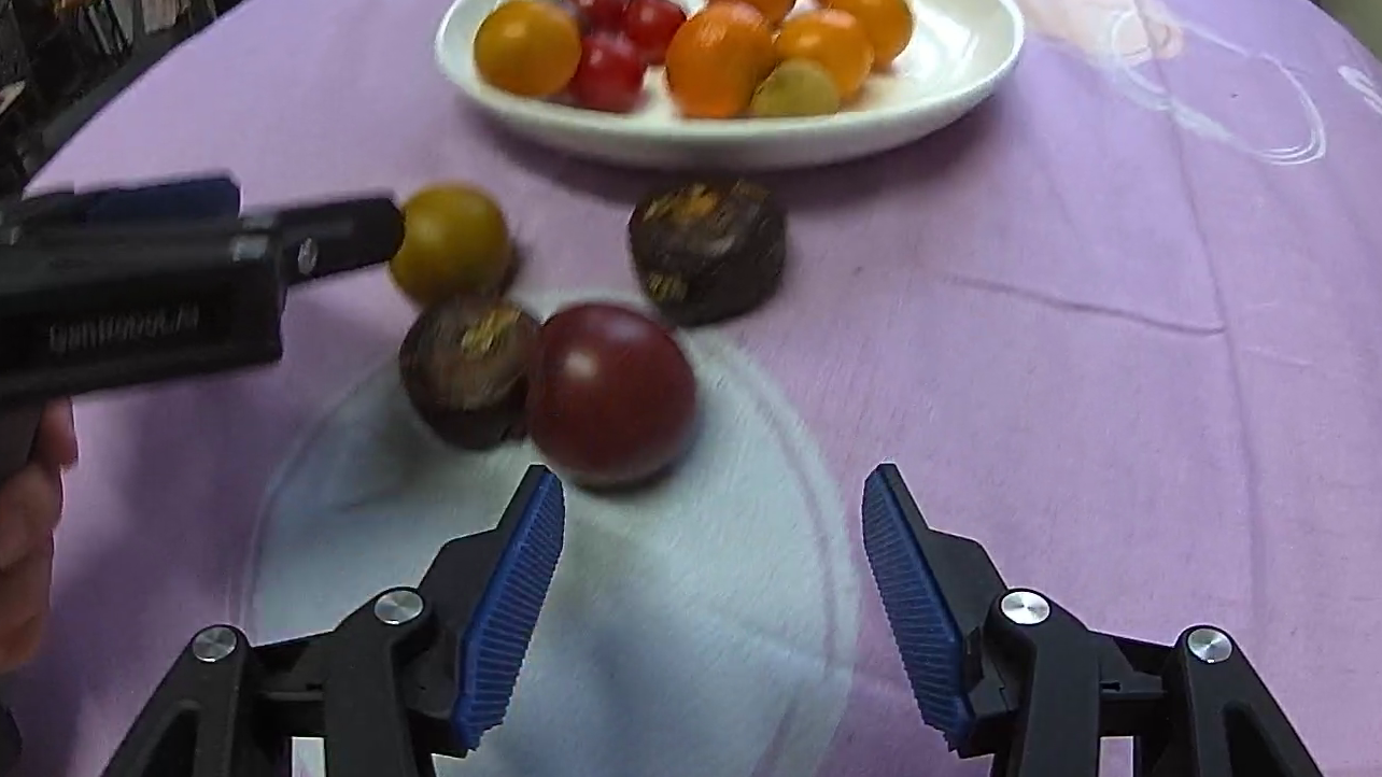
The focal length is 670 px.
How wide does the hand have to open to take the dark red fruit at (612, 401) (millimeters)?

36

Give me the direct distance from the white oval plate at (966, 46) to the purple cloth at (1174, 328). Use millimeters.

157

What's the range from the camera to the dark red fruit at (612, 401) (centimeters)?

13.1

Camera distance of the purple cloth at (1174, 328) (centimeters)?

17.7

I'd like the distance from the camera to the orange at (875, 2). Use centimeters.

24.2

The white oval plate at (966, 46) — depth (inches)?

10.5

